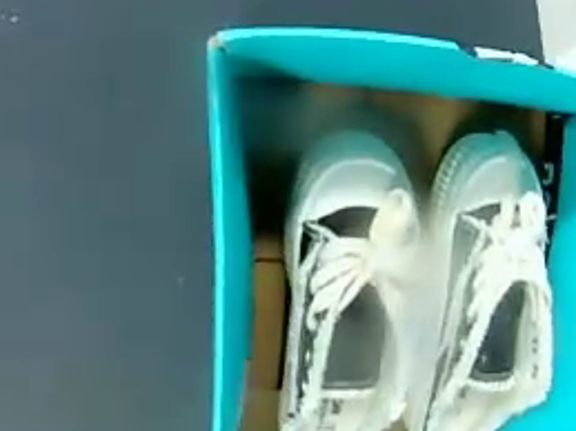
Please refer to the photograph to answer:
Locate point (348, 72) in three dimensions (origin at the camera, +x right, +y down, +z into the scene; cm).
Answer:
(4.1, -8.9, 28.4)

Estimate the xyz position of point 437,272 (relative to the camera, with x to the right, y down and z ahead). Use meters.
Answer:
(0.109, 0.035, 0.328)

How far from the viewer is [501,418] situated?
1.052 ft

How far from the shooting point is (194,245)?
0.356 m

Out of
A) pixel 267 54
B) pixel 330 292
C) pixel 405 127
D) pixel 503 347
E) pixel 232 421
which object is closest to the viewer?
pixel 267 54

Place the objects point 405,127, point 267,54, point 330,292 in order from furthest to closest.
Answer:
1. point 405,127
2. point 330,292
3. point 267,54

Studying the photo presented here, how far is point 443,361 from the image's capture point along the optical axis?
307 mm

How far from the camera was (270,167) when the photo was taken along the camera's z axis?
34.7 centimetres

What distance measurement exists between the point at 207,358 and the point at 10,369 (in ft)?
0.619

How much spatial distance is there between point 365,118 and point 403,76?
0.064 m

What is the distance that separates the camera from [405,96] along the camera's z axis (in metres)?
0.346

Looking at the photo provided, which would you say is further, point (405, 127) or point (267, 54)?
point (405, 127)

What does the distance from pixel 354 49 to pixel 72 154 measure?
0.761ft

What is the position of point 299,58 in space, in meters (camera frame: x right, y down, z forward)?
(0.010, -0.082, 0.240)

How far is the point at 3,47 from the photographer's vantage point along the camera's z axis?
1.020ft

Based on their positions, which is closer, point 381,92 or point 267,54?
point 267,54

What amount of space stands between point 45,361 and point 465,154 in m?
0.387

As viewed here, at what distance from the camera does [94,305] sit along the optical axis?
35.6 centimetres

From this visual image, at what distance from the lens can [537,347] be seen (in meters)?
0.296

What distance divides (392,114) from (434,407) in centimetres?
21.4

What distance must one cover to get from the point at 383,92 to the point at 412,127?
0.111ft

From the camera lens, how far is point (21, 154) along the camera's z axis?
328mm

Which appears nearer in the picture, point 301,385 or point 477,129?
point 301,385
